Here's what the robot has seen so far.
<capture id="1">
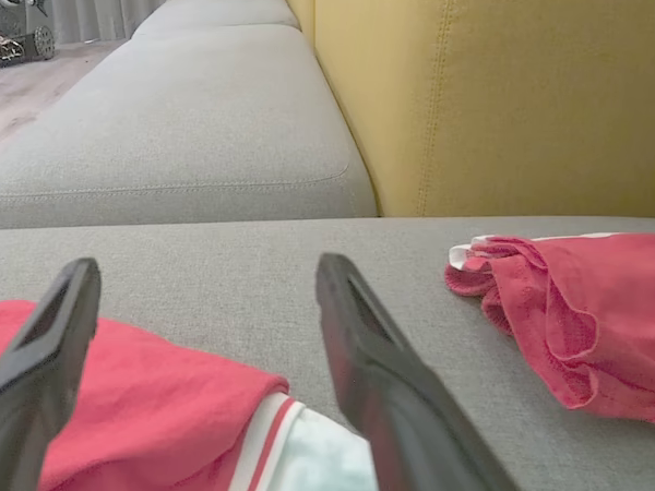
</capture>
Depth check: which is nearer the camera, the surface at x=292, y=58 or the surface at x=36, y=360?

surface at x=36, y=360

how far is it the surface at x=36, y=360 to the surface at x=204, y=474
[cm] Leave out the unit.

16.3

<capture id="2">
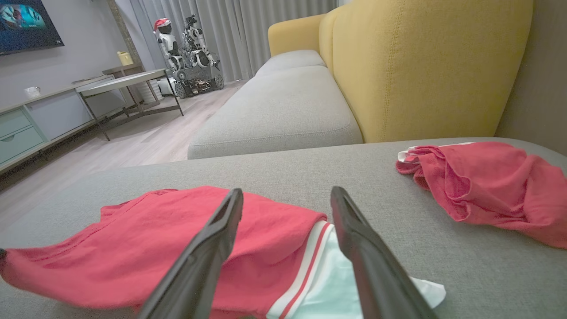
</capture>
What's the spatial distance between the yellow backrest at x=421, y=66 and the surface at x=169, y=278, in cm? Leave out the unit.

58.5

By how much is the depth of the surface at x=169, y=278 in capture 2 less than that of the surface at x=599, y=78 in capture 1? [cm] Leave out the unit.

52.5

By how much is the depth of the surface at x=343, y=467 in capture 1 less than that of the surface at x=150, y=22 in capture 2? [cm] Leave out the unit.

307.4

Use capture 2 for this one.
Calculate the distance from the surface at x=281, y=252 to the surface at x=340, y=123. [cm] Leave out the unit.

54.7

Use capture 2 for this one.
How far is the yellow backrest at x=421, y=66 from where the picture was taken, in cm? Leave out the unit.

46.3

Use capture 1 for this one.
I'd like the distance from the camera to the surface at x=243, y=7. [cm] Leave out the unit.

197.2

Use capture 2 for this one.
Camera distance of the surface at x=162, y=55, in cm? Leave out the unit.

353.5

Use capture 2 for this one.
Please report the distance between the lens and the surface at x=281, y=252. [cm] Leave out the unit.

19.1

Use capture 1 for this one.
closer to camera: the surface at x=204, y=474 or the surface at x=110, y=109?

surface at x=204, y=474

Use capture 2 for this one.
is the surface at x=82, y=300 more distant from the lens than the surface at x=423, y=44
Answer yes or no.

No.

